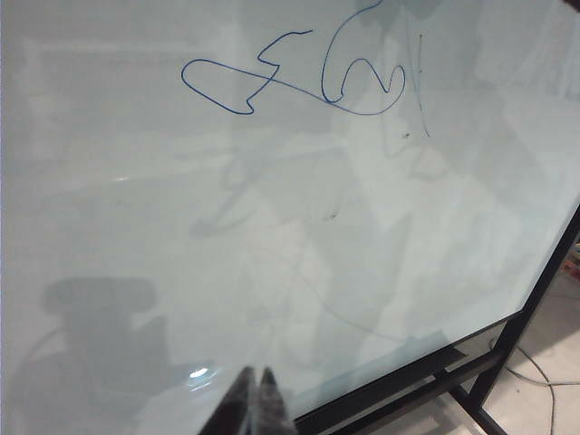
Which is closer to where the photo was taken from, the spot at x=384, y=202 or the spot at x=177, y=56?
the spot at x=177, y=56

What's the camera's distance to the spot at x=331, y=273?
464mm

Looking at this photo, would you say the spot at x=496, y=343 is nearer to the camera than the spot at x=188, y=249? Reply YES or NO.
NO

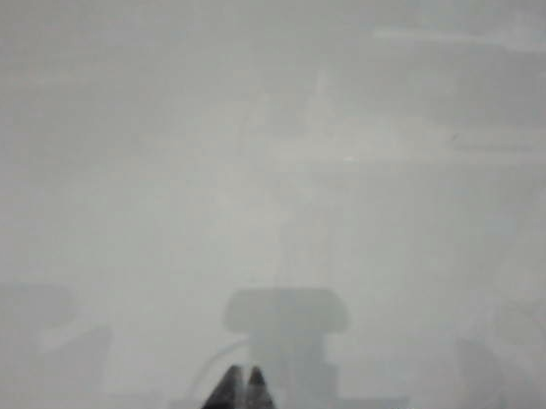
Which is closer to where the photo was taken from, the spot at x=375, y=99 or the spot at x=481, y=303?
the spot at x=375, y=99

What's the camera's distance to the spot at x=494, y=287?
259mm

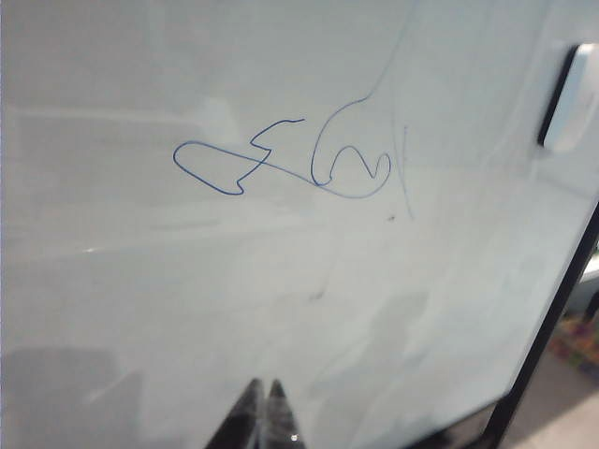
Which is closer to where the photo was taken from, the spot at x=321, y=367 or the spot at x=108, y=251?
the spot at x=108, y=251

What's the camera's distance to the spot at x=81, y=204?
266mm

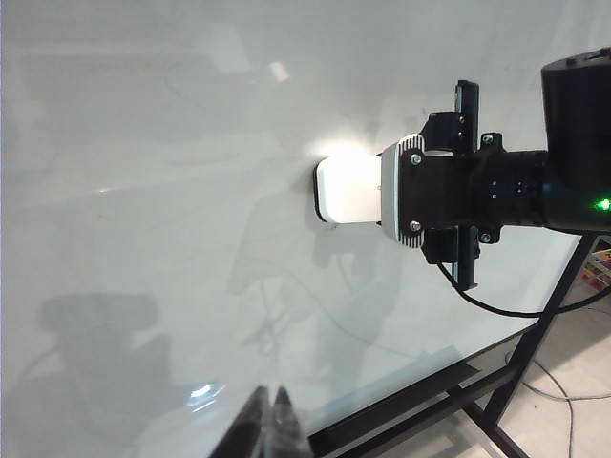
Which is closer to where the photo was taken from, the spot at x=52, y=421 or the spot at x=13, y=126?
the spot at x=13, y=126

What's the camera's distance to the spot at x=466, y=203?
333mm

